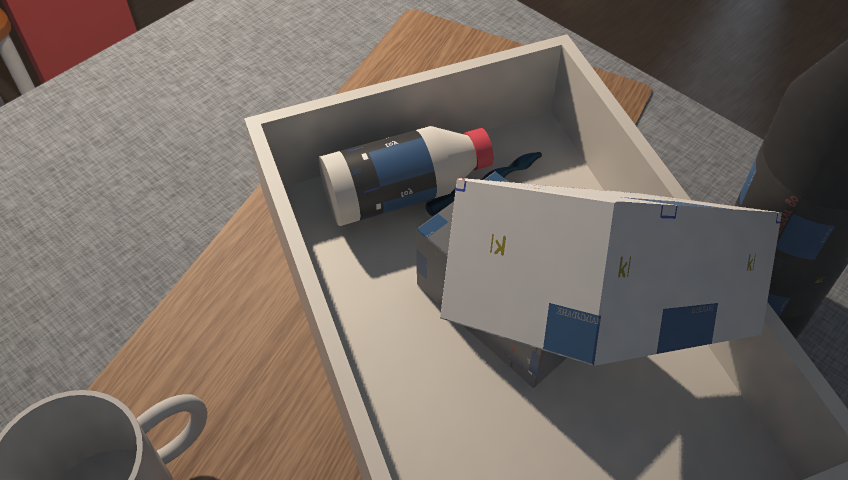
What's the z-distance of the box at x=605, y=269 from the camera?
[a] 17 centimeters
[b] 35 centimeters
[b] 35 centimeters
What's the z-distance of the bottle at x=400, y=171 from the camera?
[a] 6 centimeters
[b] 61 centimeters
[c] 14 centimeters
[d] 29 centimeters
[b] 61 centimeters
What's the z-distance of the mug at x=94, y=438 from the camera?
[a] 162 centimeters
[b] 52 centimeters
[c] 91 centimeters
[b] 52 centimeters
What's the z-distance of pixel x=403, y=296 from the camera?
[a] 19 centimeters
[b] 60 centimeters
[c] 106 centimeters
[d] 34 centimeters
[b] 60 centimeters
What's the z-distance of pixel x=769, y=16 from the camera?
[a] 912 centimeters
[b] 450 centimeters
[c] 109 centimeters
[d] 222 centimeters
[d] 222 centimeters
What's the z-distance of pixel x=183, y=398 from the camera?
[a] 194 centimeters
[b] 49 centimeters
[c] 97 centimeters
[b] 49 centimeters
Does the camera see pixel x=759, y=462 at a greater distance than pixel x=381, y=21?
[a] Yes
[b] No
[b] No
